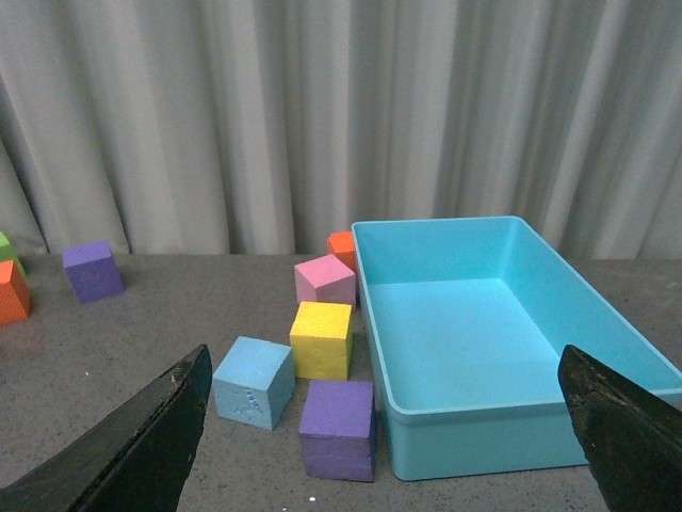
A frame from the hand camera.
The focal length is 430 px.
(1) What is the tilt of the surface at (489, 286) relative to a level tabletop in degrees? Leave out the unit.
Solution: 1
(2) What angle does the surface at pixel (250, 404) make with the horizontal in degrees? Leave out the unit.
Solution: 88
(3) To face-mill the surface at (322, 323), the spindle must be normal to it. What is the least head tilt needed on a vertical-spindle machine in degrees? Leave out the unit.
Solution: 3
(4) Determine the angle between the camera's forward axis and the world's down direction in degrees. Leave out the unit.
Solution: 61
